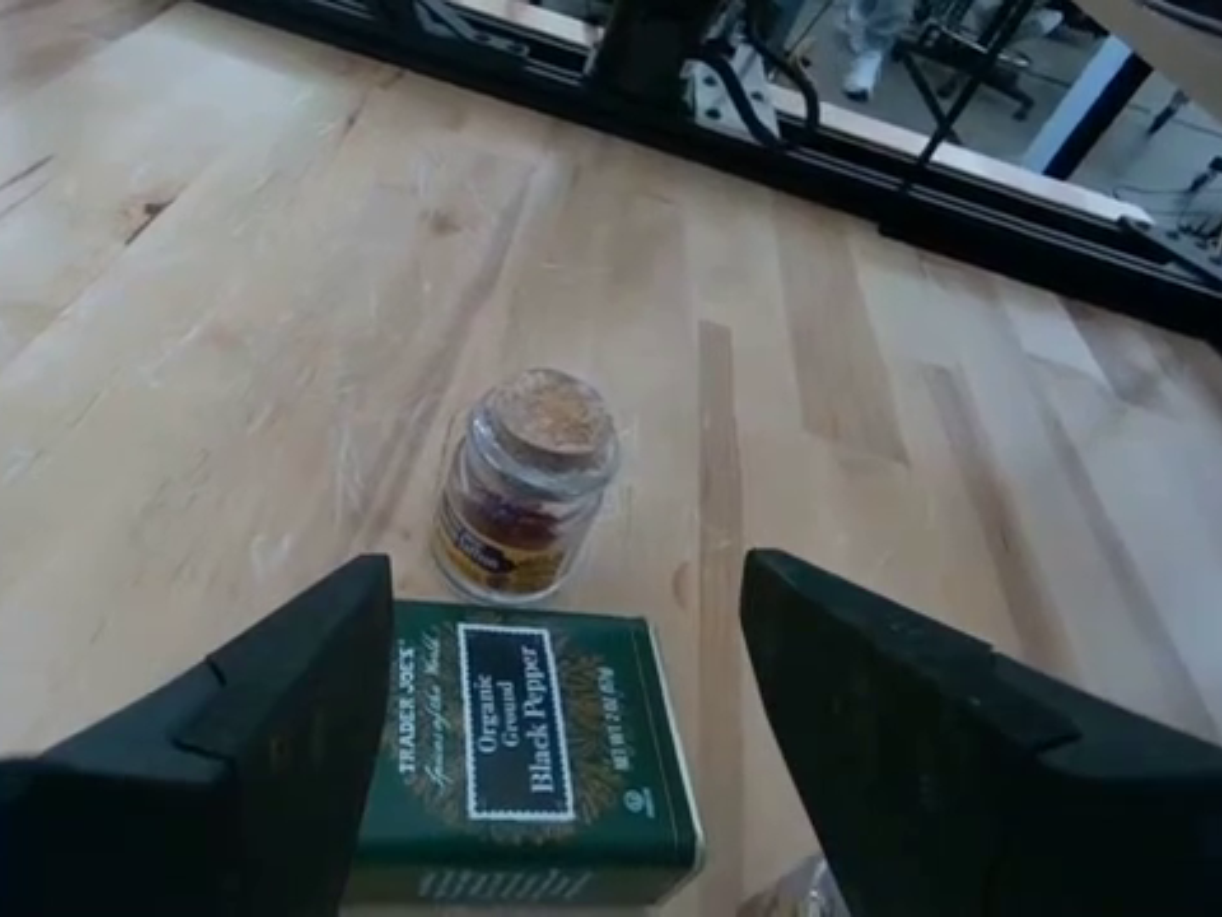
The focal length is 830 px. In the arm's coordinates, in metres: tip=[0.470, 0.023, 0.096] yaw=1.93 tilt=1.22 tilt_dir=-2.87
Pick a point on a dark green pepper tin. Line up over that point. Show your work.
Dark green pepper tin: pixel (530, 752)
Where the gripper would land: (455, 820)
Gap right in the image ≈ 0.015 m
Gap up in the image ≈ 0.014 m
Image right, in the arm's axes = (cos(yaw), sin(yaw)) = (cos(1.93), sin(1.93)) = (-0.352, 0.936)
Image up, in the arm's axes = (-sin(yaw), cos(yaw)) = (-0.936, -0.352)
Move = gap right * image right + gap up * image up = 0.015 * (-0.352, 0.936) + 0.014 * (-0.936, -0.352) = (-0.018, 0.009) m
Goal = tip + move = (0.470, 0.023) + (-0.018, 0.009) = (0.452, 0.032) m
Length of the move = sqrt((-0.018)^2 + 0.009^2) = 0.02012 m
Lined up already (within 0.02 m)? 0.02012 >= 0.02, so no
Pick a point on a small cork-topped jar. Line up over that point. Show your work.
Small cork-topped jar: pixel (530, 485)
Where the gripper would land: (455, 820)
Gap right in the image ≈ 0.011 m
Gap up in the image ≈ 0.073 m
Image right, in the arm's axes = (cos(yaw), sin(yaw)) = (cos(1.93), sin(1.93)) = (-0.352, 0.936)
Image up, in the arm's axes = (-sin(yaw), cos(yaw)) = (-0.936, -0.352)
Move = gap right * image right + gap up * image up = 0.011 * (-0.352, 0.936) + 0.073 * (-0.936, -0.352) = (-0.072, -0.015) m
Goal = tip + move = (0.470, 0.023) + (-0.072, -0.015) = (0.398, 0.008) m
Length of the move = sqrt((-0.072)^2 + (-0.015)^2) = 0.074 m
Lined up already (within 0.02 m)? 0.074 >= 0.02, so no
